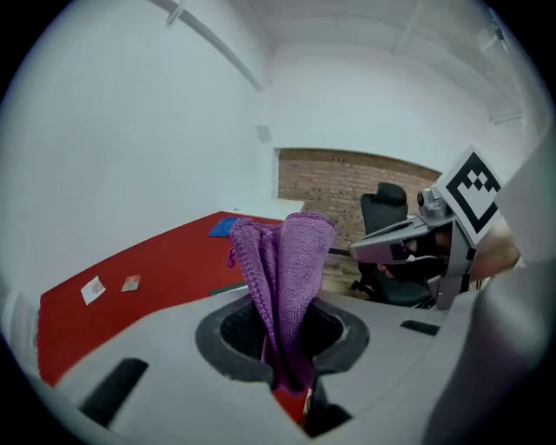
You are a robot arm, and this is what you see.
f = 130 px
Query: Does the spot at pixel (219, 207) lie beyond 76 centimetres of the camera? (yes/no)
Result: Yes
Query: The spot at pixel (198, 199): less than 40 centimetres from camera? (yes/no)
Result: No
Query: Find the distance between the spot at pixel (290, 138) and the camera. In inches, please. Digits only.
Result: 61.9
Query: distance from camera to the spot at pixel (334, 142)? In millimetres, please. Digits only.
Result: 1428
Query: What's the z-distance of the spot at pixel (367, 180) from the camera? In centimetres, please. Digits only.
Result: 154.8
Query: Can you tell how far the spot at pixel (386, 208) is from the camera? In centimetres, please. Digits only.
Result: 101.0
